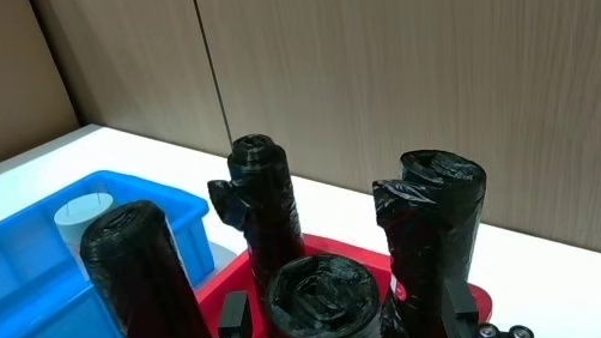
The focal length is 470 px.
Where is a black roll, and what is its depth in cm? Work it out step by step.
Location: (322, 297)
Edges: (271, 334), (379, 320)
Size in the image = sqrt((379 - 271)^2 + (334 - 320)^2) = 109 px
Physical size ≈ 3.9 cm
Depth = focal length * physical size / size in the image = 470 * 3.9 / 109 = 16.8 cm
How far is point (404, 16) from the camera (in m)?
0.417
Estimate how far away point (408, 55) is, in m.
0.432
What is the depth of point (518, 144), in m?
0.408
